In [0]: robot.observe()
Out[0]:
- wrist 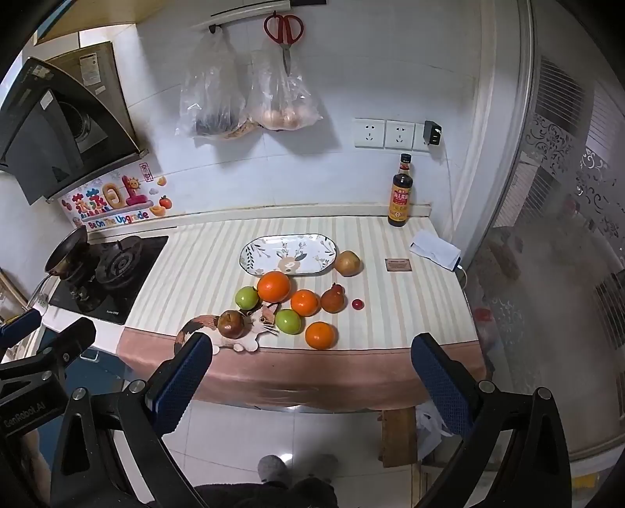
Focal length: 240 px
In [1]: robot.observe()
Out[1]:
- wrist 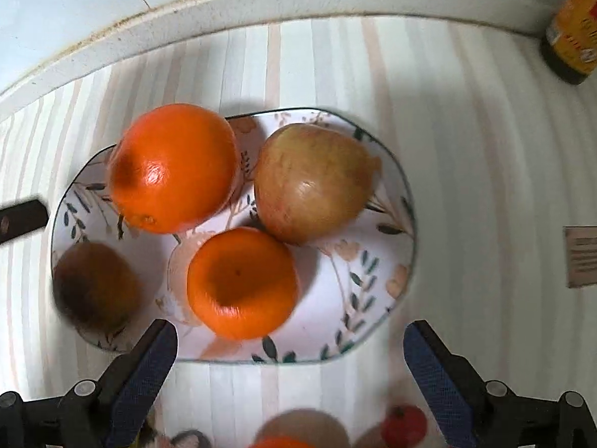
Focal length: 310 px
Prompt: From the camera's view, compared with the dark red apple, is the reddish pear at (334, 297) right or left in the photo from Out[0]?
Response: Right

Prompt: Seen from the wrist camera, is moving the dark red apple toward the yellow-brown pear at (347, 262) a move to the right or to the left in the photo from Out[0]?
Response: Right

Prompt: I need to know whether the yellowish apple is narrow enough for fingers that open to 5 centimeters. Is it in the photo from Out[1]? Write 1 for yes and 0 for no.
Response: 0

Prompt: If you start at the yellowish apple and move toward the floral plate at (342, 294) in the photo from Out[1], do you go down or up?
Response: Down

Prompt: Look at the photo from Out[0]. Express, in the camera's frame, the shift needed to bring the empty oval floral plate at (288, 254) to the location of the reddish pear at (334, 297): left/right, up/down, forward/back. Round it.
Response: Right 12 centimeters, then down 11 centimeters, then back 16 centimeters

